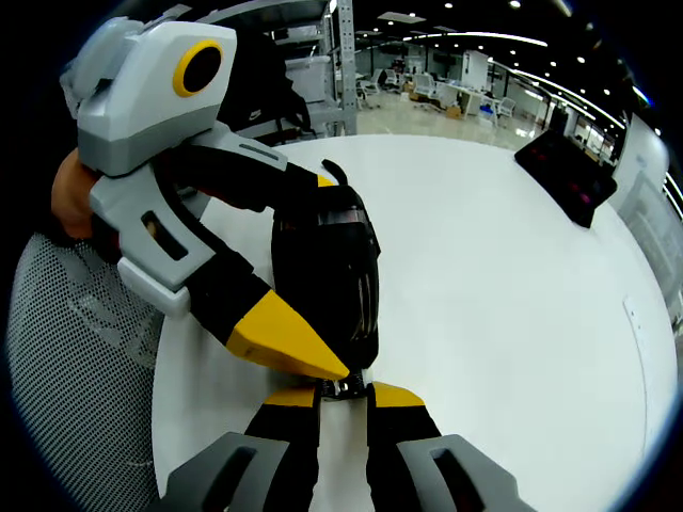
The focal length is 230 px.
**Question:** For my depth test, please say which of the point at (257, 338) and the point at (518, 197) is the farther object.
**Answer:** point at (518, 197)

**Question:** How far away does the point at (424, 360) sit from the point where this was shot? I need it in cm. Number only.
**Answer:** 13.7

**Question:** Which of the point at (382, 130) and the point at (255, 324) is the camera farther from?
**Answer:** point at (382, 130)

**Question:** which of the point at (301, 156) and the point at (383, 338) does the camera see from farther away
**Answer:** point at (301, 156)

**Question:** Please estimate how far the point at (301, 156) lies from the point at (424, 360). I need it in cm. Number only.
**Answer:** 34.4

